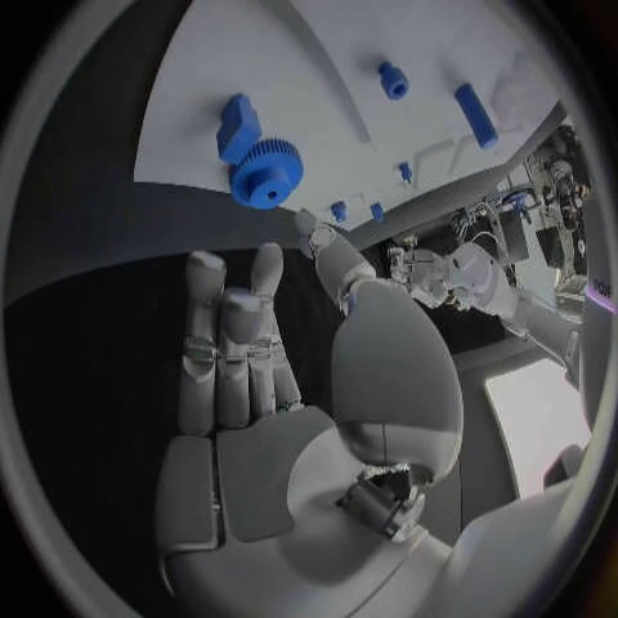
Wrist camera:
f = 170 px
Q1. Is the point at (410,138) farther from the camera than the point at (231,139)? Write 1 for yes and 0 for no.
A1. 1

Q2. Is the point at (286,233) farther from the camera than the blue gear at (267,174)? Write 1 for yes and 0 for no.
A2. 1

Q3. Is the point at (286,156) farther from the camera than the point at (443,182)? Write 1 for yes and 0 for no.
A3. 0

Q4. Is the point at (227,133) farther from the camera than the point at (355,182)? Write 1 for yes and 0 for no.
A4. 0

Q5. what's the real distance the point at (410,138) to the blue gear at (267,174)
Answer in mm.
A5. 146

